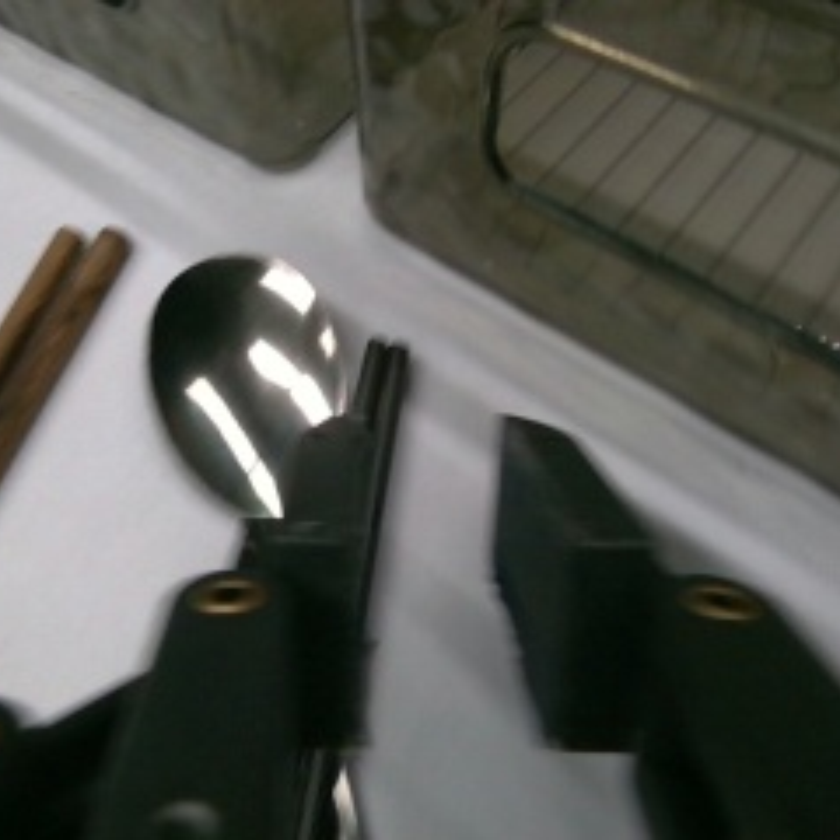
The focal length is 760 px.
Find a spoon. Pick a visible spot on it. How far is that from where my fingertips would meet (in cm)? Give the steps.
Where the fingertips would meet: pixel (412, 464), depth: about 11.2 cm
Spoon: pixel (246, 372), depth: about 14.5 cm
Forward = object depth - fingertip depth = 14.5 - 11.2 = 3.3 cm
Right of the fingertips: about -2.9 cm
Down from the fingertips: about -1.6 cm
Distance = sqrt(forward^2 + right^2 + down^2) = sqrt(3.3^2 + (-2.9)^2 + (-1.6)^2) = 4.7 cm
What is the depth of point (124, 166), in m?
0.187
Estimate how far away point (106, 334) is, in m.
0.163
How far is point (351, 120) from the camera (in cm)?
18.7
